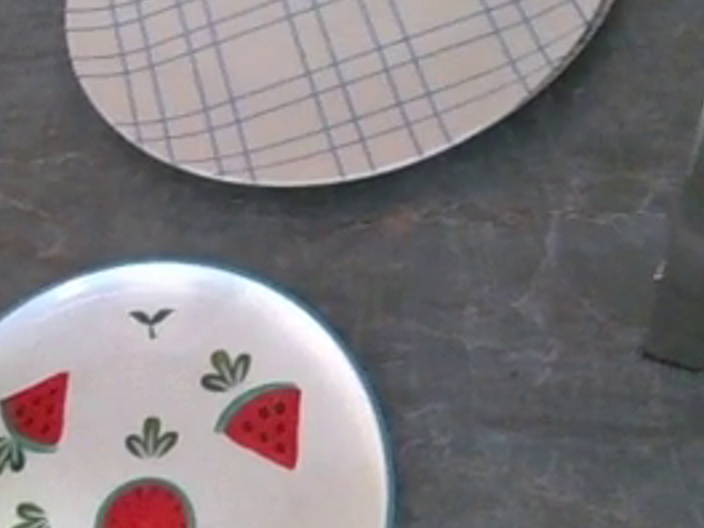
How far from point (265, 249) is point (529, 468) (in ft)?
0.47

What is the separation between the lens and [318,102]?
461 mm

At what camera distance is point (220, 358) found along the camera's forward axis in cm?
41.5

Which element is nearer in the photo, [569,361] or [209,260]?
[569,361]

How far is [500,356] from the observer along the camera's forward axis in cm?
41.1

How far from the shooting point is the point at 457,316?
16.60 inches

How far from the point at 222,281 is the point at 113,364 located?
0.186 ft

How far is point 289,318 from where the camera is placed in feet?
1.36

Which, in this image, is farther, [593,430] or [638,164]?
[638,164]

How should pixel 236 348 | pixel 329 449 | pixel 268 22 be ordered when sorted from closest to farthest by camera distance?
pixel 329 449 → pixel 236 348 → pixel 268 22

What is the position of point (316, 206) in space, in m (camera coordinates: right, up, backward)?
(-0.017, 0.024, -0.456)

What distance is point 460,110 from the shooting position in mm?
444

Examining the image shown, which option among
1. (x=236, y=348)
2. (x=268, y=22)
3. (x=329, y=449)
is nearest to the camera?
(x=329, y=449)

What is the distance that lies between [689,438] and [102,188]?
0.883ft

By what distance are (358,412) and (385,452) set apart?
1.8cm

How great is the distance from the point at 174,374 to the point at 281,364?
0.145 ft

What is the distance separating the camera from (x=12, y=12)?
0.55 meters

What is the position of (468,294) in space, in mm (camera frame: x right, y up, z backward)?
(44, -13, -425)

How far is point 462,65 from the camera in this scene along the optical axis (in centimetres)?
45.7

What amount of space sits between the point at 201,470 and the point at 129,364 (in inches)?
2.23

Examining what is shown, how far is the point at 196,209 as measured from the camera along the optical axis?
1.528 feet

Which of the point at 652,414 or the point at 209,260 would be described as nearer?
the point at 652,414

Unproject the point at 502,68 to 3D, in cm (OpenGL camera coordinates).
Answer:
(6.0, 8.0, -45.1)
